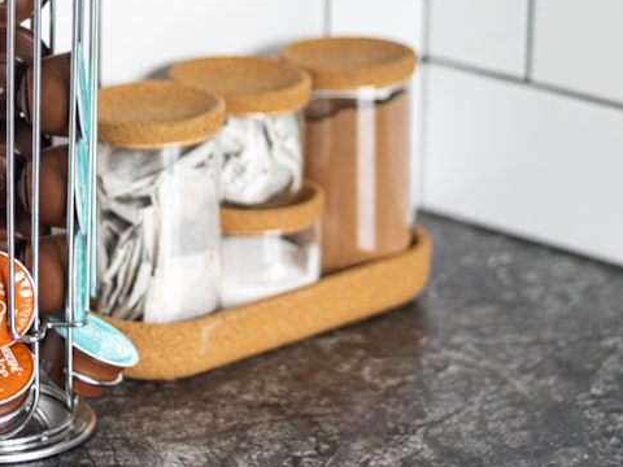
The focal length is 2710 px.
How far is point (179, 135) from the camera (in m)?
1.55
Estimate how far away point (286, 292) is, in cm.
165.5
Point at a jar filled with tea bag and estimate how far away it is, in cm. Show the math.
Pixel: (158, 200)
Opposite edges: (156, 322), (158, 81)
Size in the image = √((158 − 156)² + (322 − 81)²) = 241 px
Physical size ≈ 14.0 cm
Depth = focal length × physical size / size in the image = 2710 × 14.0 / 241 = 157.4 cm
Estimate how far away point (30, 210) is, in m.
1.49
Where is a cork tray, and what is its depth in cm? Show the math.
Pixel: (279, 317)
Opposite edges: (126, 371), (430, 265)
Size in the image = √((430 − 126)² + (371 − 265)²) = 322 px
Physical size ≈ 19.6 cm
Depth = focal length × physical size / size in the image = 2710 × 19.6 / 322 = 165.0 cm
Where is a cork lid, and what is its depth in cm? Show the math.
Pixel: (248, 83)
Opposite edges: (170, 70), (310, 94)
Size in the image = √((310 − 170)² + (94 − 70)²) = 142 px
Physical size ≈ 8.7 cm
Depth = focal length × physical size / size in the image = 2710 × 8.7 / 142 = 166.0 cm
